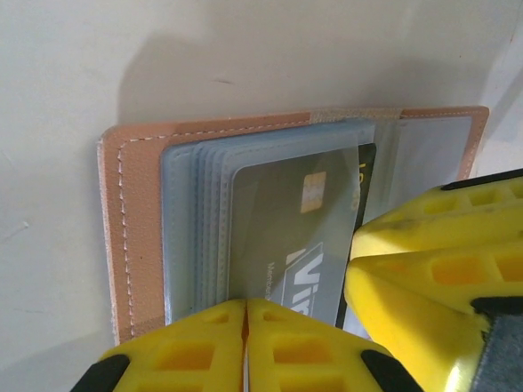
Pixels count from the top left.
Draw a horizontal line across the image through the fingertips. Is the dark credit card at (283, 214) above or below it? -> above
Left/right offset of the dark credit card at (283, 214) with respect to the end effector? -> right by 1.0 cm
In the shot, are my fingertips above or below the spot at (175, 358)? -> above
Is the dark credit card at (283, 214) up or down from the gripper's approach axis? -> up
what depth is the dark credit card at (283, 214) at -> about 9.0 cm
